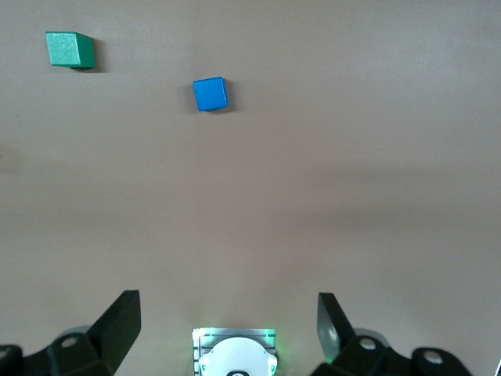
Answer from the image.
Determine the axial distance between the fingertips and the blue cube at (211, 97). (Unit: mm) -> approx. 367 millimetres
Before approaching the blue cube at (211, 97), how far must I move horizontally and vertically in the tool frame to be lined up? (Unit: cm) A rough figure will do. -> 5 centimetres left; 17 centimetres up
